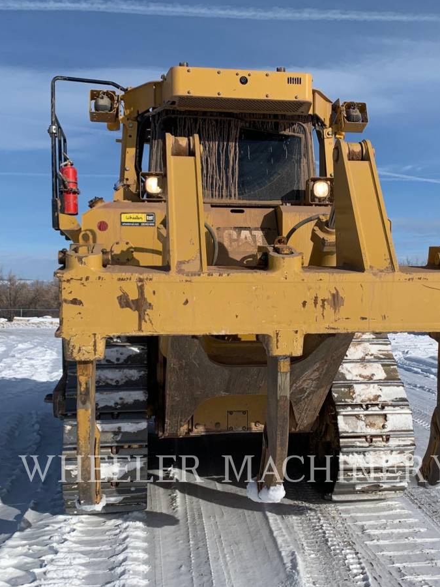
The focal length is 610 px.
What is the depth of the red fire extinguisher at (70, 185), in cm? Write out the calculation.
Edge pixels: (69, 161), (69, 215)
Physical size ~ 39.9 cm
Size in the image = 215 - 161 = 54 px
Distance = focal length * physical size / size in the image = 610 * 39.9 / 54 = 450.7 cm
